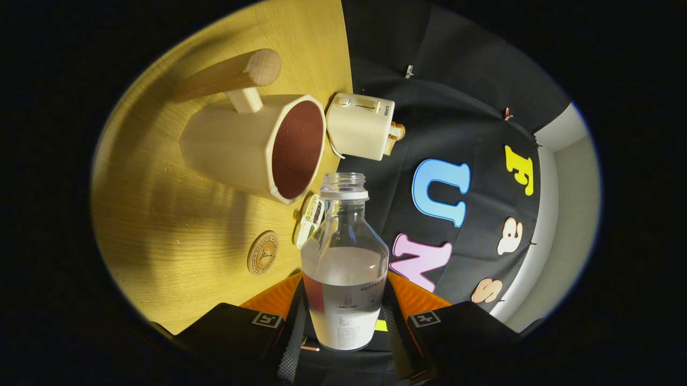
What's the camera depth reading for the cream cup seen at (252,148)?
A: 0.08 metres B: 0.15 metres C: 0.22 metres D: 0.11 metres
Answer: A
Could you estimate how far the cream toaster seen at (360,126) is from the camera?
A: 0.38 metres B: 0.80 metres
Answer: A
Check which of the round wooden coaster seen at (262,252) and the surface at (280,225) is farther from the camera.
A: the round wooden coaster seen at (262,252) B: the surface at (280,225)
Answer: B
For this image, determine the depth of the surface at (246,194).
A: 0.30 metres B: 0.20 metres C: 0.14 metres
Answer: B
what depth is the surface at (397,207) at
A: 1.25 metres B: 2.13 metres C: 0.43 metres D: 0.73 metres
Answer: D
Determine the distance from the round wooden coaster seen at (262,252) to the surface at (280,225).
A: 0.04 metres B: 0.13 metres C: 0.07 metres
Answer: C
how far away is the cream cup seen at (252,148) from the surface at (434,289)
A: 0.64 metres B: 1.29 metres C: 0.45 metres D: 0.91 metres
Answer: D
